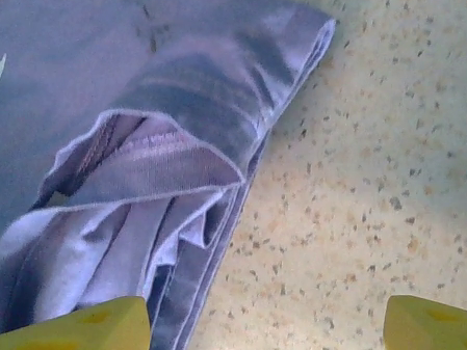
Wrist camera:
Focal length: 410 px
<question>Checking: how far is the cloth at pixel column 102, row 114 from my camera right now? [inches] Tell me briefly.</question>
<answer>5.3 inches, roughly.</answer>
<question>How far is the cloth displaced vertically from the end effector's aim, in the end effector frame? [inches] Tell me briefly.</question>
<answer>A correction of 1.1 inches up.</answer>
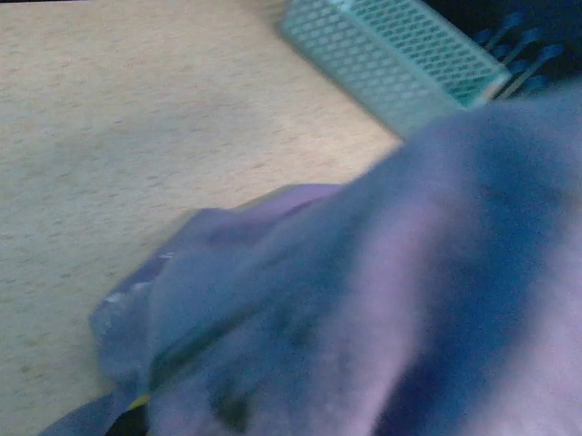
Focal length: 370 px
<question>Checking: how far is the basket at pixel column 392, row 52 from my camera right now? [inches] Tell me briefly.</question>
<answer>17.3 inches, roughly.</answer>
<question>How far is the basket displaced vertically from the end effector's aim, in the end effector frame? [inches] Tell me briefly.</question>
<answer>A correction of 2.4 inches up.</answer>
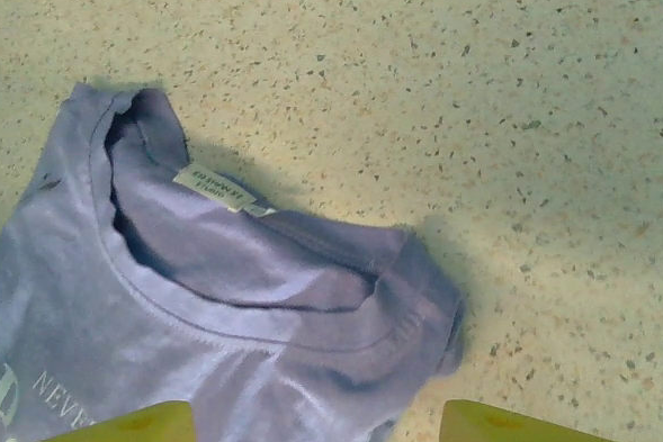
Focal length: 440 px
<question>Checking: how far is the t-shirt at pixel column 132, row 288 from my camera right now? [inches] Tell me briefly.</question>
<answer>8.7 inches, roughly.</answer>
